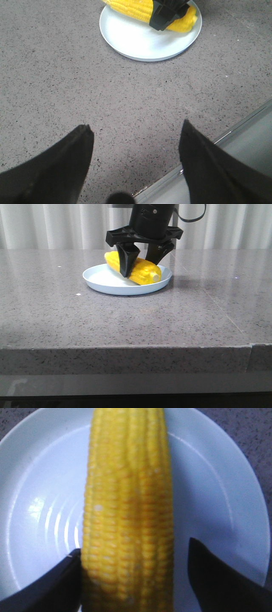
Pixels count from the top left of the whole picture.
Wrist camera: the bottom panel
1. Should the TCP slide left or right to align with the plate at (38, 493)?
left
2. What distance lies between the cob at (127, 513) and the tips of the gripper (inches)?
1.5 inches
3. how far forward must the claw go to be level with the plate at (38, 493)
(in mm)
37 millimetres
